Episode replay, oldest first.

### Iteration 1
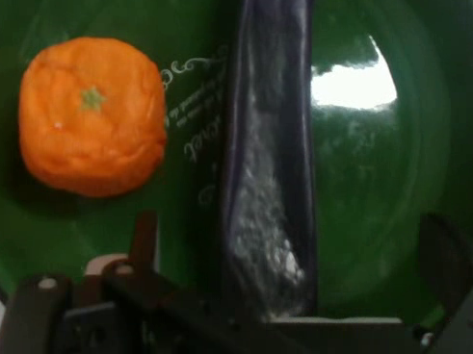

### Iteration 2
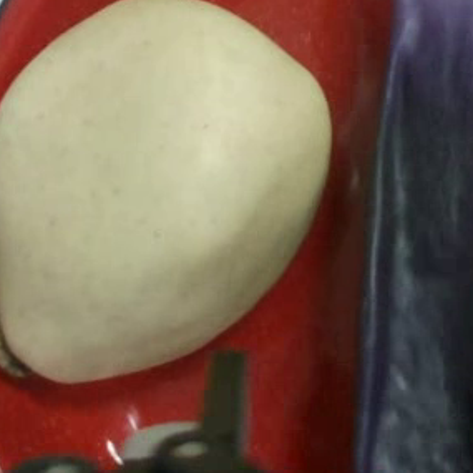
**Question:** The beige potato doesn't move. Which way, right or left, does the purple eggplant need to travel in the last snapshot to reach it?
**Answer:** left

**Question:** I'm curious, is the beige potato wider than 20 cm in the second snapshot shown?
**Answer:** No

